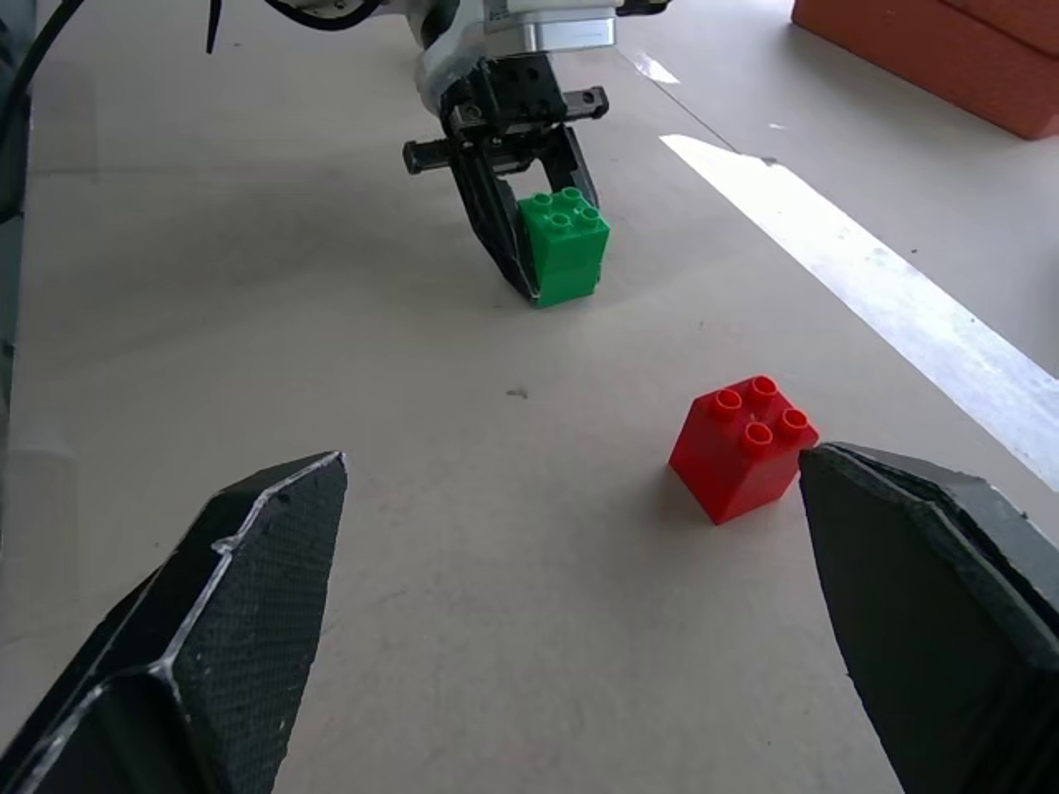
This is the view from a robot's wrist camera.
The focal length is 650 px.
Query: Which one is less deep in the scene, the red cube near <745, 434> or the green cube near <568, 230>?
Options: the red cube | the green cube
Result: the red cube
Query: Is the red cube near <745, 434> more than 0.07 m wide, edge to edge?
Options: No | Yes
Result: No
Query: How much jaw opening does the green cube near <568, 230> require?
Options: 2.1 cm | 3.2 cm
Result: 3.2 cm
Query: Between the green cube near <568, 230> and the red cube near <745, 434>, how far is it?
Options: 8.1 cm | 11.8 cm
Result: 11.8 cm
